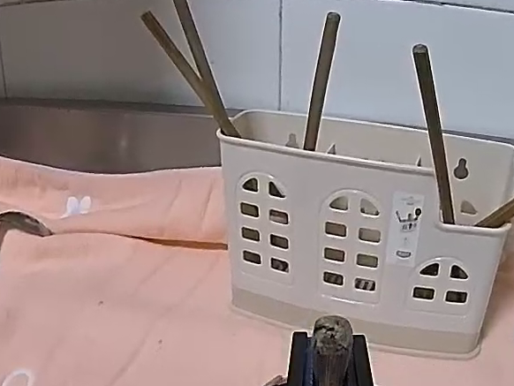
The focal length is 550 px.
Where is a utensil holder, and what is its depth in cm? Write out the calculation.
Pixel: (339, 229)
Edges: (226, 210), (501, 254)
Apparent size = √((501 - 226)² + (254 - 210)²) = 278 px
Real size ≈ 18.7 cm
Distance from the camera = focal length · real size / apparent size = 550 · 18.7 / 278 = 37.0 cm
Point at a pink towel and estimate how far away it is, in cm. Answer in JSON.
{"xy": [74, 352], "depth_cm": 35.6}
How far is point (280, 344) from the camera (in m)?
0.38
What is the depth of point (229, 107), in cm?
48.9
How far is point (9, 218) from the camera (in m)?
0.45
